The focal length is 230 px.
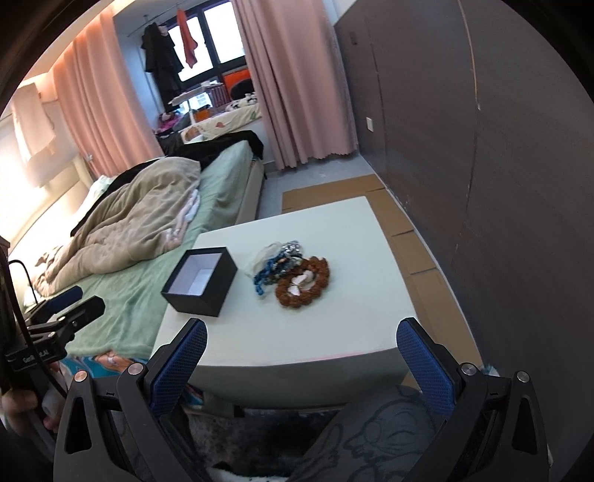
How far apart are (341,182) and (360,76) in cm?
77.6

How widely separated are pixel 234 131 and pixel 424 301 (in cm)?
183.1

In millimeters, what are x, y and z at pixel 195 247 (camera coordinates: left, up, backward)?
(271, 19, -547)

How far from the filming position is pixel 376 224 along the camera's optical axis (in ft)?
1.421

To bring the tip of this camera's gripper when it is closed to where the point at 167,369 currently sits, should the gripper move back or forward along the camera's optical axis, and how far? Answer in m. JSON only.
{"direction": "back", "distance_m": 0.063}

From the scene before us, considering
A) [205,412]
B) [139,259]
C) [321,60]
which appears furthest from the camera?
[321,60]

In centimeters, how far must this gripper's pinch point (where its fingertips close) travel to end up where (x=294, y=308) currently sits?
22.2

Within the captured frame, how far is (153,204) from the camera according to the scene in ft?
2.264

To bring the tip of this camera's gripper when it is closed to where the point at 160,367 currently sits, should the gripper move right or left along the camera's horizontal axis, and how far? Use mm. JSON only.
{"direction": "left", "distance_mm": 53}

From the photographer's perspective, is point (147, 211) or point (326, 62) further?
point (326, 62)

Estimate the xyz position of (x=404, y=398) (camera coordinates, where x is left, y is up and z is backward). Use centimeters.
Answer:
(-13.4, -18.4, -22.9)

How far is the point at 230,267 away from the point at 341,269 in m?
0.207

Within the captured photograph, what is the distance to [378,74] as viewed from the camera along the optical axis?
861 mm

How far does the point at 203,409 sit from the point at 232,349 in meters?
0.279

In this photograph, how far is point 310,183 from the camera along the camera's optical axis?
5.356 feet

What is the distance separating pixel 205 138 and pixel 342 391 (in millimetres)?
1844

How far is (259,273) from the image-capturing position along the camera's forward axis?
392 millimetres

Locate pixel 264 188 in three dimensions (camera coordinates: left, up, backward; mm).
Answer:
(283, 529, -1756)

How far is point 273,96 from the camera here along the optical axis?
54.69 inches

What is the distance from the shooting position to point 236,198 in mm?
1006

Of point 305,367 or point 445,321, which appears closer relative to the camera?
point 305,367

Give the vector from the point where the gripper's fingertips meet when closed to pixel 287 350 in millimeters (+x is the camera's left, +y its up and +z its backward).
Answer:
(19, -94, -164)

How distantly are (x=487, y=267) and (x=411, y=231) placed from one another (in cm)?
54.1

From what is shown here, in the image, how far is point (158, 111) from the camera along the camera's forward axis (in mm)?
2028

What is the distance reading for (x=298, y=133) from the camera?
1628 millimetres

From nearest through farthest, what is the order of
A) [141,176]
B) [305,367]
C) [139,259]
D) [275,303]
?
[305,367], [275,303], [139,259], [141,176]
